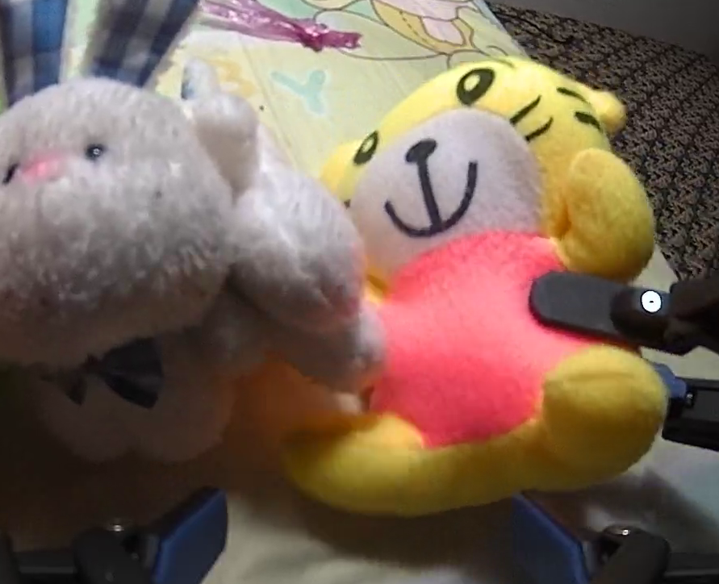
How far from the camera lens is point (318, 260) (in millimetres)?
149

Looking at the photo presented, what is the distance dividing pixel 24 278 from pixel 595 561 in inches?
4.94

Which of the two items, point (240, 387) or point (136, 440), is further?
point (240, 387)

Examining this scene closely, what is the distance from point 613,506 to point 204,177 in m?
0.221

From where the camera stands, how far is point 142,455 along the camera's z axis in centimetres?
19.5

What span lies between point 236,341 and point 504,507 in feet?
0.433

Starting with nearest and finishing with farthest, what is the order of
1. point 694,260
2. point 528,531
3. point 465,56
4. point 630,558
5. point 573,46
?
point 630,558
point 528,531
point 465,56
point 694,260
point 573,46

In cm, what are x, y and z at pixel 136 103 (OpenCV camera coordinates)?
(-5.4, -4.7, 13.5)

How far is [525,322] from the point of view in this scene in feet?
0.562

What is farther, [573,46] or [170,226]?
[573,46]

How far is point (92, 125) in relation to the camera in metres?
0.128

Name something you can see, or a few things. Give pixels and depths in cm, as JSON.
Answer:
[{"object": "grey rabbit plush", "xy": [98, 235], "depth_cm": 11.7}, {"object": "yellow tiger plush", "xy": [461, 203], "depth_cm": 18.7}, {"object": "patterned cushion", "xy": [704, 139], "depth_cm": 75.3}]

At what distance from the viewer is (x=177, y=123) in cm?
14.1

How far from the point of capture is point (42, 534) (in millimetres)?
169

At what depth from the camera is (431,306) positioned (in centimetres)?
18.3

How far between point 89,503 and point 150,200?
0.116 metres

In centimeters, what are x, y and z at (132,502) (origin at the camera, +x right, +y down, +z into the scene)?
(-7.8, 7.0, 18.5)

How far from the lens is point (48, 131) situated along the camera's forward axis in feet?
0.414
